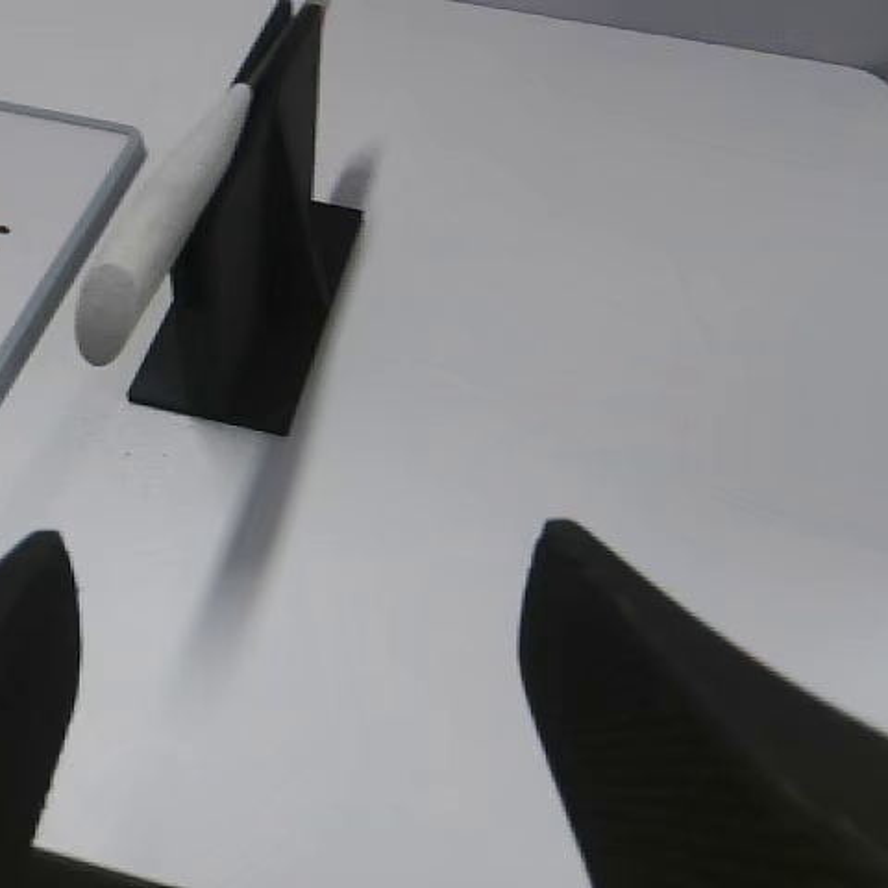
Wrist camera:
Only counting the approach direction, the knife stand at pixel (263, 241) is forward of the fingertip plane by 29 centimetres.
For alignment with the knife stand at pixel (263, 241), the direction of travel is left.
